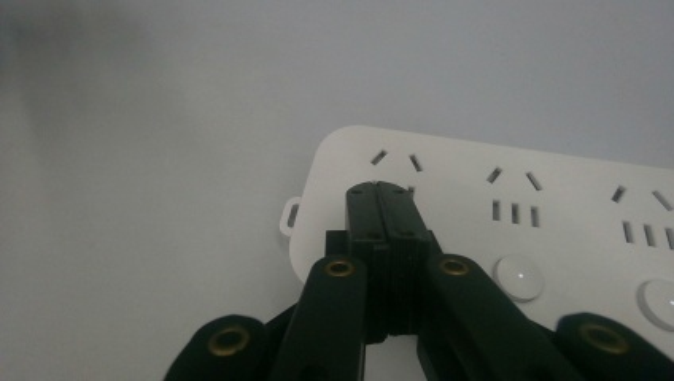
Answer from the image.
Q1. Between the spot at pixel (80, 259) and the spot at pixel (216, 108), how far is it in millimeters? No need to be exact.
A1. 95 millimetres

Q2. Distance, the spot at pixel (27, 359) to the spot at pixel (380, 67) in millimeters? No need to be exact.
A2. 205 millimetres

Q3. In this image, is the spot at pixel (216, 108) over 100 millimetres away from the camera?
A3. Yes

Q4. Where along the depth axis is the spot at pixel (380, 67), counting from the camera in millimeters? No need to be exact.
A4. 197 millimetres

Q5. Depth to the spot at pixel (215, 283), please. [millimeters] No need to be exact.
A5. 139 millimetres

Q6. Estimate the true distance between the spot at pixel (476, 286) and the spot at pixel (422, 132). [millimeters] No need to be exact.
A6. 121 millimetres

